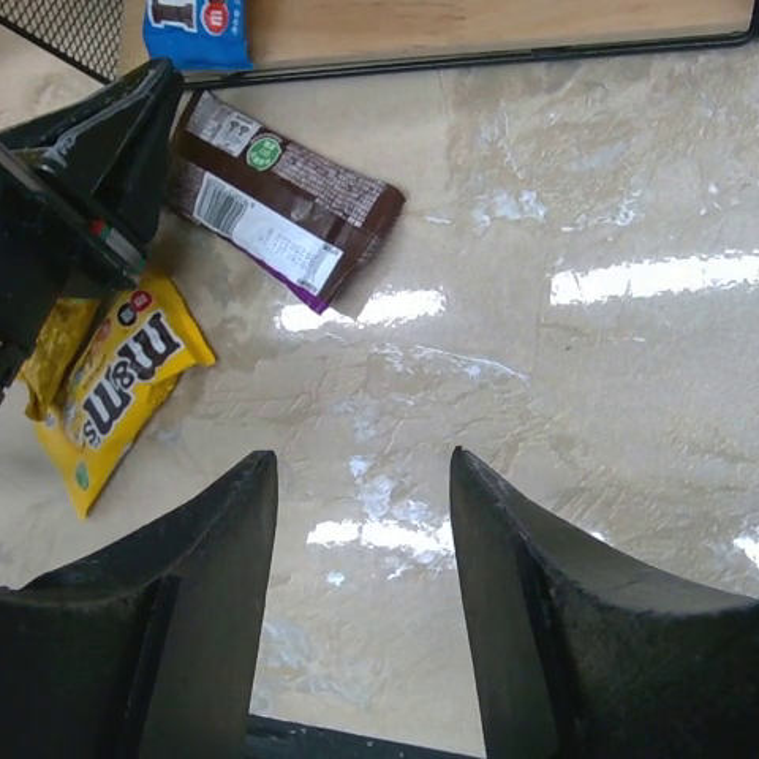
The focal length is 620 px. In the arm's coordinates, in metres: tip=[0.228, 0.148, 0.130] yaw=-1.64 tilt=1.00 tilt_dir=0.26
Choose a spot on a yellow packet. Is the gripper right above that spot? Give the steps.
Yellow packet: at (149, 339)
Where the gripper would land: (494, 445)
Gap right in the image ≈ -0.168 m
Gap up in the image ≈ 0.050 m
Image right, in the arm's axes = (cos(yaw), sin(yaw)) = (cos(-1.64), sin(-1.64)) = (-0.069, -0.998)
Image up, in the arm's axes = (-sin(yaw), cos(yaw)) = (0.998, -0.069)
Move = gap right · image right + gap up · image up = -0.168 · (-0.069, -0.998) + 0.050 · (0.998, -0.069) = (0.061, 0.164) m
Goal = tip + move = (0.228, 0.148) + (0.061, 0.164) = (0.289, 0.312) m
Distance to move = √(0.061² + 0.164²) = 0.175 m
Lined up (within 0.02 m)? 0.175 ≥ 0.02, so no
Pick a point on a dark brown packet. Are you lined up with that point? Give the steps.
Dark brown packet: at (348, 209)
Where the gripper would land: (494, 445)
Gap right in the image ≈ -0.058 m
Gap up in the image ≈ 0.100 m
Image right, in the arm's axes = (cos(yaw), sin(yaw)) = (cos(-1.64), sin(-1.64)) = (-0.069, -0.998)
Image up, in the arm's axes = (-sin(yaw), cos(yaw)) = (0.998, -0.069)
Move = gap right · image right + gap up · image up = -0.058 · (-0.069, -0.998) + 0.100 · (0.998, -0.069) = (0.104, 0.051) m
Goal = tip + move = (0.228, 0.148) + (0.104, 0.051) = (0.332, 0.199) m
Distance to move = √(0.104² + 0.051²) = 0.116 m
Lined up (within 0.02 m)? 0.116 ≥ 0.02, so no
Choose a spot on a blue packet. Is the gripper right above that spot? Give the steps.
Blue packet: at (193, 32)
Where the gripper would land: (494, 445)
Gap right in the image ≈ -0.124 m
Gap up in the image ≈ 0.184 m
Image right, in the arm's axes = (cos(yaw), sin(yaw)) = (cos(-1.64), sin(-1.64)) = (-0.069, -0.998)
Image up, in the arm's axes = (-sin(yaw), cos(yaw)) = (0.998, -0.069)
Move = gap right · image right + gap up · image up = -0.124 · (-0.069, -0.998) + 0.184 · (0.998, -0.069) = (0.192, 0.111) m
Goal = tip + move = (0.228, 0.148) + (0.192, 0.111) = (0.420, 0.259) m
Distance to move = √(0.192² + 0.111²) = 0.222 m
Lined up (within 0.02 m)? 0.222 ≥ 0.02, so no
